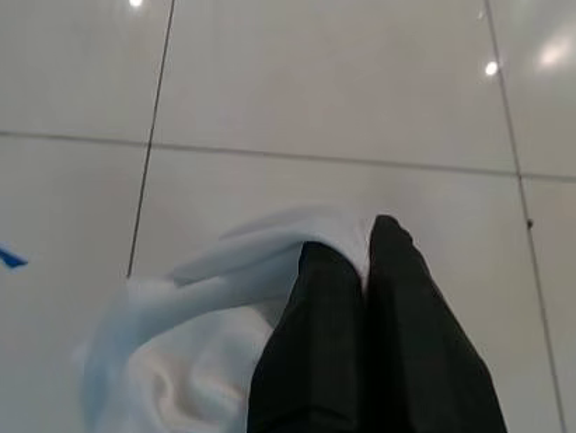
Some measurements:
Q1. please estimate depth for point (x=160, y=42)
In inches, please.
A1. 36.6 in

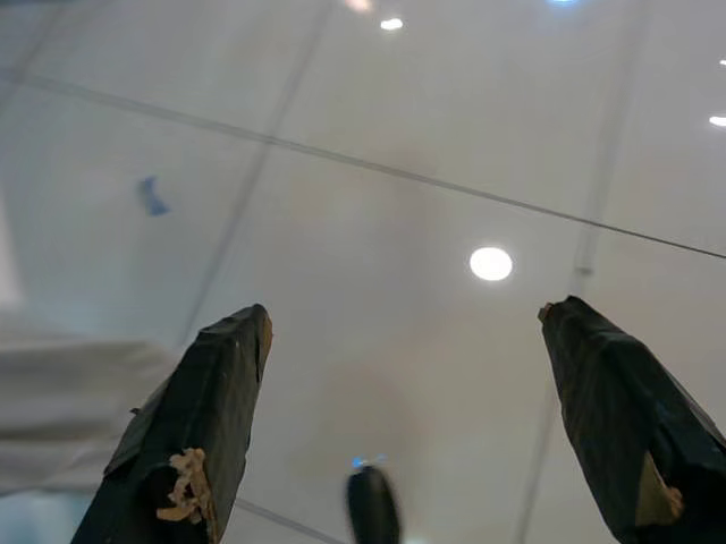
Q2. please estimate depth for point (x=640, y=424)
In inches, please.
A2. 2.7 in

